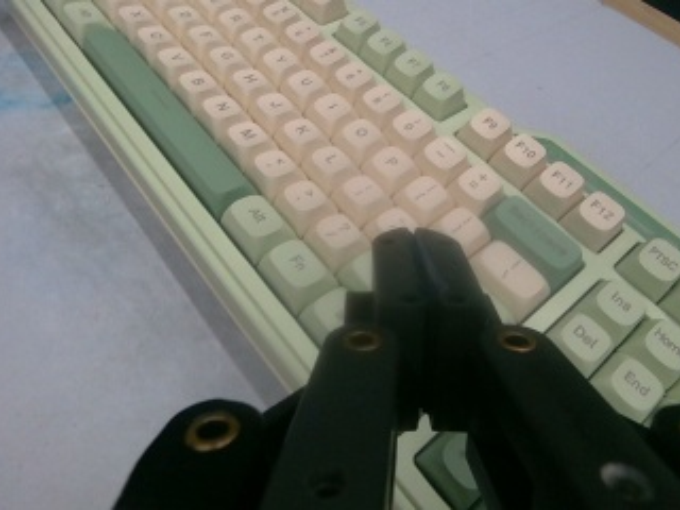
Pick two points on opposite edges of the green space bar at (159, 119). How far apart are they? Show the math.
Real size ≈ 1.8 cm
Endpoints: (145, 131), (182, 102)
Apparent size = √((182 − 145)² + (131 − 102)²) = 47 px
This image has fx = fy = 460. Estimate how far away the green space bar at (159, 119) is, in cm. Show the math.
Depth = focal length × real size ÷ apparent size = 460 × 1.8 ÷ 47 = 17.6 cm
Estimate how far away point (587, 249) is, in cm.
17.2
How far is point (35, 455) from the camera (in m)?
0.132
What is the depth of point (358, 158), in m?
0.183
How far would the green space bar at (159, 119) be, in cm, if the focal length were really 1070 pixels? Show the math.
Depth = focal length × real size ÷ apparent size = 1070 × 1.8 ÷ 47 = 41.0 cm
